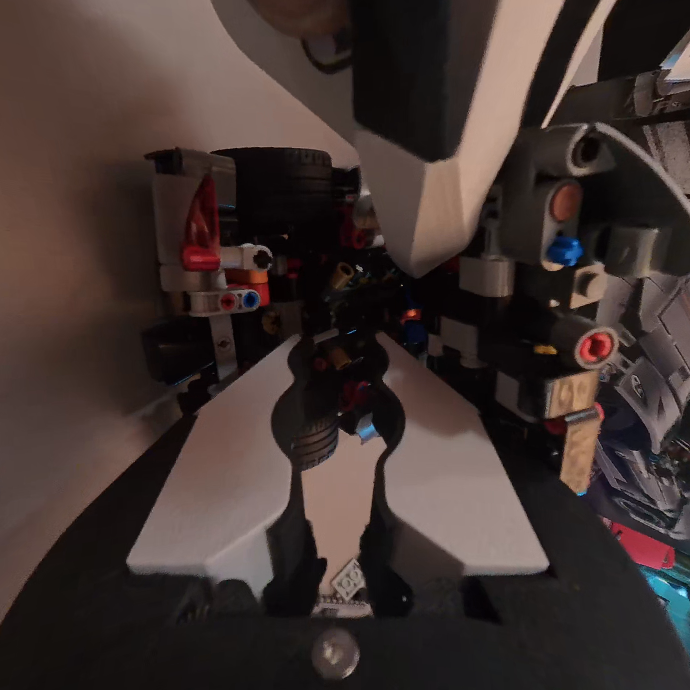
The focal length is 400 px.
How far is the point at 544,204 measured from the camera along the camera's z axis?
0.231ft

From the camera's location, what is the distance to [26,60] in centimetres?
11.5

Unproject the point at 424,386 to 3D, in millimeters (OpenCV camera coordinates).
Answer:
(20, 11, 103)

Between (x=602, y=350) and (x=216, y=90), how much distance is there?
0.511ft

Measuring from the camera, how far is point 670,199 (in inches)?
2.53

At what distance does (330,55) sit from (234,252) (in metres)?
0.07

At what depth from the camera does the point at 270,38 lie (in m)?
0.07

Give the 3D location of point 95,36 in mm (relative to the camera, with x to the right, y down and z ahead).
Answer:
(-74, -91, 126)

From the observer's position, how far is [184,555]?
2.41 inches

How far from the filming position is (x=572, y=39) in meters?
0.08

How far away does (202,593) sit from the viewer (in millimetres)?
58

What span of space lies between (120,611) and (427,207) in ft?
0.25

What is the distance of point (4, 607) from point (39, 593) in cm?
12.1

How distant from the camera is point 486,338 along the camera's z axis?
0.296 feet

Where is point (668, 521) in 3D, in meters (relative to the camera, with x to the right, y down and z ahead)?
(0.319, 0.176, 0.389)

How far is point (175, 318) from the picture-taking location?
0.16 metres
